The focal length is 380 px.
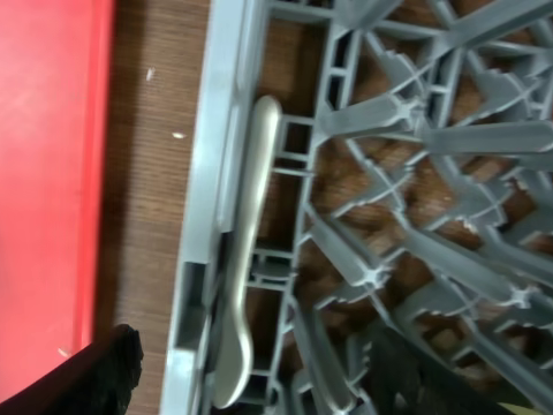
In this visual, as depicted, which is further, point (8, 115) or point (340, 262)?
point (8, 115)

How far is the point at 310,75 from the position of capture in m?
0.200

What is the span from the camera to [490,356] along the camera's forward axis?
0.208 metres

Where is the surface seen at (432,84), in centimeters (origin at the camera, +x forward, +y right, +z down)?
(19.5, 7.9, -6.3)

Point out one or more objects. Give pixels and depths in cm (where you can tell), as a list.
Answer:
- grey dishwasher rack (441, 151): 18.8 cm
- white plastic spoon (243, 247)

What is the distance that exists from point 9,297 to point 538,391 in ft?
0.919

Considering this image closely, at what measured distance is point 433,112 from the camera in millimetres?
199

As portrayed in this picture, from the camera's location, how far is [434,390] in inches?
2.59

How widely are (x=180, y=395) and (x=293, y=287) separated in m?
0.099

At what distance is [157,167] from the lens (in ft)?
0.666

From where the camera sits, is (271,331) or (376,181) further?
(271,331)

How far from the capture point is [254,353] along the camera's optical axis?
8.68 inches

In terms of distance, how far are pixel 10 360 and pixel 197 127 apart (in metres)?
0.211

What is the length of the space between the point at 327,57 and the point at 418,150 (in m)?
0.068

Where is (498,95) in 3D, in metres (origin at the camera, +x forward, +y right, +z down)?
(0.179, 0.103, -0.052)

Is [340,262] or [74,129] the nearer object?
[340,262]

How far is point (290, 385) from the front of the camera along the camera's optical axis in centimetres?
22.2

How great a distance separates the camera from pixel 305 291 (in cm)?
21.8
